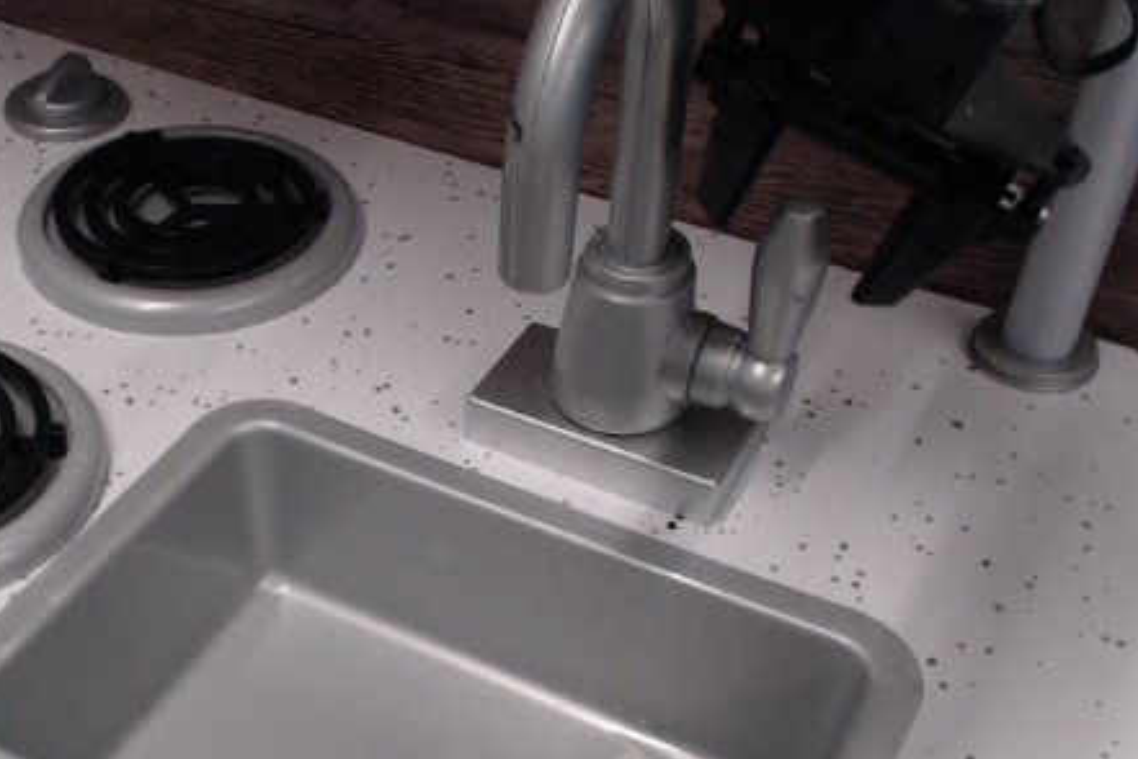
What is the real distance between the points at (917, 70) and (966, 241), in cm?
5.2
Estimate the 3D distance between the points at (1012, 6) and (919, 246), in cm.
7.9
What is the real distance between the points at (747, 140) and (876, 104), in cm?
3.8
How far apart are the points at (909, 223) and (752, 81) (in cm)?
6.8
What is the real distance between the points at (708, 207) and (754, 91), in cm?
4.5
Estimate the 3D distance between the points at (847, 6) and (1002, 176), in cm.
6.0
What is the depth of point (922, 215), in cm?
42.5
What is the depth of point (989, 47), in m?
0.373
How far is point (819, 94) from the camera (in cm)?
41.9
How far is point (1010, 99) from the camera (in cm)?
40.4
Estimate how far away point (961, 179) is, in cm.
41.4
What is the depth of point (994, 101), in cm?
40.3
